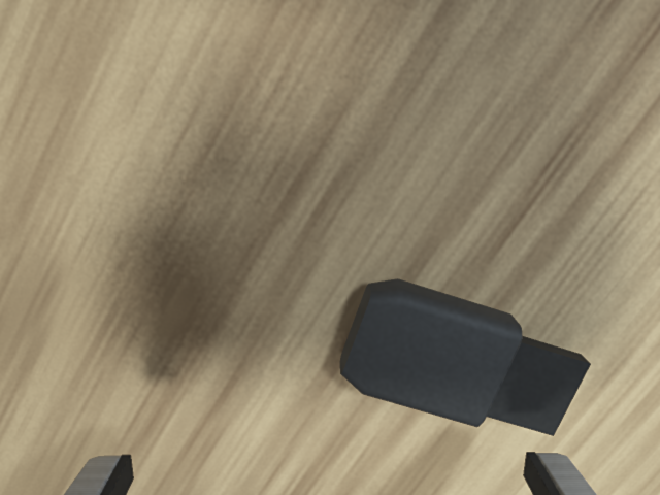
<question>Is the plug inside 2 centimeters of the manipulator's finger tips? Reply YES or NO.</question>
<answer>NO</answer>
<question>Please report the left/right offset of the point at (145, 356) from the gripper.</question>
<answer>Should be 4.3 centimeters left.</answer>
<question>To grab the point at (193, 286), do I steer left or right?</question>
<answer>The point at (193, 286)? left.</answer>
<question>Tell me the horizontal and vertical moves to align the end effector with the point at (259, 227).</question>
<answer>Needs 1.5 centimeters left and 4.1 centimeters up to point at the point at (259, 227).</answer>
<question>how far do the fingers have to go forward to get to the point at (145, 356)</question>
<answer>About 2.6 centimeters, forward only.</answer>
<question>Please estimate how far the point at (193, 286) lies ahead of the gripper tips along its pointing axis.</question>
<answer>Roughly 2.6 centimeters.</answer>
